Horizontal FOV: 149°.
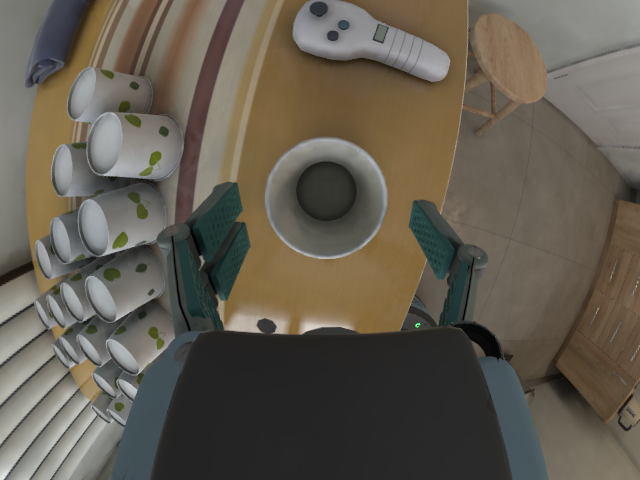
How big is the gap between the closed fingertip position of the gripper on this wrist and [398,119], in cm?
13.6

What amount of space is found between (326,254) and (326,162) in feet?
0.302

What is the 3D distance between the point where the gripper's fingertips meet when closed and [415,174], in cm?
12.4

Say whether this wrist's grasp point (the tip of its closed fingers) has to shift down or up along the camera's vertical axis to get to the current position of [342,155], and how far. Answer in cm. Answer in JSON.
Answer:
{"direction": "up", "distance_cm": 4.9}

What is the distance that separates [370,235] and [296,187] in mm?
93

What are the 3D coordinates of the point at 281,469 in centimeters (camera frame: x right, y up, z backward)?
(-0.3, -1.7, -1.2)

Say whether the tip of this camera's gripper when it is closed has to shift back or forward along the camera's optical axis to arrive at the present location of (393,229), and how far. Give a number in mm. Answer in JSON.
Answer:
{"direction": "forward", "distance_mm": 91}

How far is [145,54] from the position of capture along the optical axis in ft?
0.576

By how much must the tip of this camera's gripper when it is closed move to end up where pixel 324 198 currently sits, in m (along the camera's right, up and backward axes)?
(0.000, 0.026, -0.079)

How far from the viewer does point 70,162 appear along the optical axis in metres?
0.139

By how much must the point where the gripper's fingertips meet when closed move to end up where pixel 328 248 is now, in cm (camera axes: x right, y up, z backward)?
(0.1, -1.6, -2.6)

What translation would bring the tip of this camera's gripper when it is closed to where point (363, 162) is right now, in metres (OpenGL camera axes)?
(0.023, 0.038, -0.015)

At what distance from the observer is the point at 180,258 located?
0.240 feet

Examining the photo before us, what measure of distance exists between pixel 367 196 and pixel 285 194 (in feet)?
0.197

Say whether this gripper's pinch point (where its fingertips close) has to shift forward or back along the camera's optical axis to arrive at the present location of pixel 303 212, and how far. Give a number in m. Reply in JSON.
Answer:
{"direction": "forward", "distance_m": 0.079}

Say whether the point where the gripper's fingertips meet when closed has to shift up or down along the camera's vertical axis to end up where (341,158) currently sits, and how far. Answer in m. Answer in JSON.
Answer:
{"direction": "up", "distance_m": 0.051}

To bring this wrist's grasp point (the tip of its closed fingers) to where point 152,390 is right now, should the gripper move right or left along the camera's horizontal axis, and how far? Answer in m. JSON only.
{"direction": "left", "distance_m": 0.036}

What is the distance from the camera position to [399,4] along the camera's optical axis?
0.160 m

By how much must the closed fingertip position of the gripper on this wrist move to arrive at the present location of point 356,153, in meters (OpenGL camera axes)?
(0.018, 0.042, -0.008)

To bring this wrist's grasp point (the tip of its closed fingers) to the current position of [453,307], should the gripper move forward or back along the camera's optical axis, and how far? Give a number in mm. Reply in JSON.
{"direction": "back", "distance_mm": 63}
